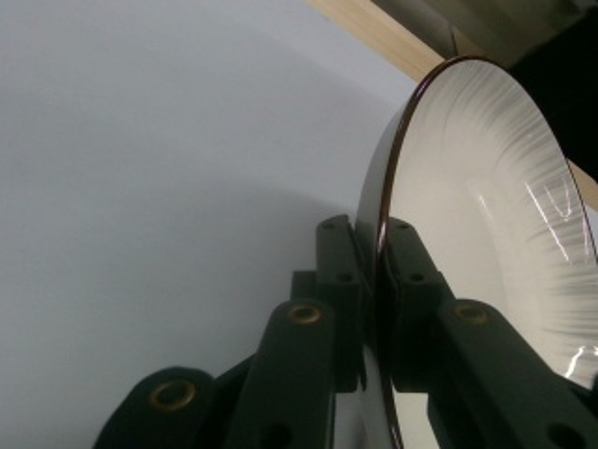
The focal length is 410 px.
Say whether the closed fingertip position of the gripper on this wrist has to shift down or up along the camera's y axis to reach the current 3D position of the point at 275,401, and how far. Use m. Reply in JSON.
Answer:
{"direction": "down", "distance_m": 0.017}

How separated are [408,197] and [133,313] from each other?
4.52 inches

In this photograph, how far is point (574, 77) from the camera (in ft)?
4.063

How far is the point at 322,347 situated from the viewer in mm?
63

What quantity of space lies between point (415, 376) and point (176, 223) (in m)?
0.115

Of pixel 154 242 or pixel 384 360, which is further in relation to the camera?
pixel 154 242

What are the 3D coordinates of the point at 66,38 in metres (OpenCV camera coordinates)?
(-0.091, -0.073, 0.162)

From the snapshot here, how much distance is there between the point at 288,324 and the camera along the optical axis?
0.069 metres

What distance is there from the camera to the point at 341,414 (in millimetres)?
183

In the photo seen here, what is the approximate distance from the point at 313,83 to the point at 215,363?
171mm

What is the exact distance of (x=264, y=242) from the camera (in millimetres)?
186

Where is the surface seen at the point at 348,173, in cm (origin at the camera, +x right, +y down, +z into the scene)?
(3.0, -3.1, 23.9)

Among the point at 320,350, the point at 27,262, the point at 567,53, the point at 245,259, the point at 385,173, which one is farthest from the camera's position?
the point at 567,53

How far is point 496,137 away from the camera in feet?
0.591

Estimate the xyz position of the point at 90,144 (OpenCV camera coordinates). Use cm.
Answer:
(-7.6, -2.9, 15.2)

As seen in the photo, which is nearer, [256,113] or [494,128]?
[494,128]

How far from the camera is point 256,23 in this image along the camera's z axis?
232mm

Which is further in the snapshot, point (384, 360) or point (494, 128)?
point (494, 128)

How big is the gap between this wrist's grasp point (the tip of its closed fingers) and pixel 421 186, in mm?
73

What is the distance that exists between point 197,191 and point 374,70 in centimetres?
18.4

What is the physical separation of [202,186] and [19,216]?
0.217 feet

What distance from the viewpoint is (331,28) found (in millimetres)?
276

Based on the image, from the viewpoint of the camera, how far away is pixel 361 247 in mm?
97

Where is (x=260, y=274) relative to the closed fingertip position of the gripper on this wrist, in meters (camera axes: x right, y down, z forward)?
(-0.033, 0.015, 0.066)

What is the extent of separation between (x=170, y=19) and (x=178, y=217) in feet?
0.333

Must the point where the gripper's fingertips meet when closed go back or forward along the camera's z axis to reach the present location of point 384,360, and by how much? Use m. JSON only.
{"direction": "back", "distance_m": 0.031}

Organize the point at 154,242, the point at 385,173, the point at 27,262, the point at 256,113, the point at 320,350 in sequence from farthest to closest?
the point at 256,113 > the point at 154,242 > the point at 27,262 > the point at 385,173 > the point at 320,350
